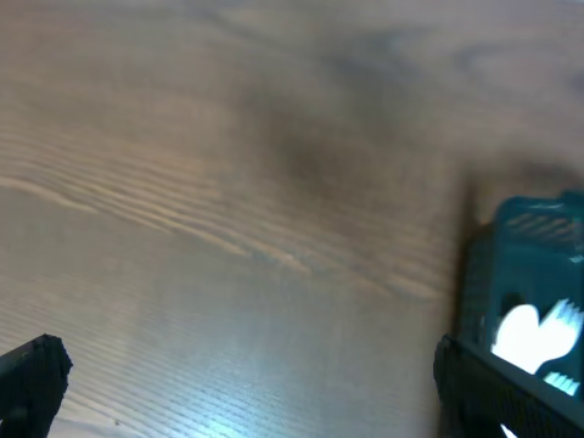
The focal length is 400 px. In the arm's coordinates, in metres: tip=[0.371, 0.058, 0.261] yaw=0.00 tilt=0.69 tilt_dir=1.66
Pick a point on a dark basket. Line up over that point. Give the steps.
Dark basket: pixel (550, 254)
Spot straight below the gripper: (266, 326)
Offset right in the picture ≈ 0.252 m
Offset up in the picture ≈ 0.064 m
Picture right, in the arm's axes = (cos(yaw), sin(yaw)) = (cos(0.00), sin(0.00)) = (1.000, 0.000)
Picture up, in the arm's axes = (-sin(yaw), cos(yaw)) = (0.000, 1.000)
Move = offset right × picture right + offset up × picture up = 0.252 × (1.000, 0.000) + 0.064 × (0.000, 1.000) = (0.252, 0.064) m
Target = tip + move = (0.371, 0.058) + (0.252, 0.064) = (0.623, 0.122) m
Distance to move = √(0.252² + 0.064²) = 0.260 m
Lined up to begin with (within 0.02 m)? 0.260 ≥ 0.02, so no
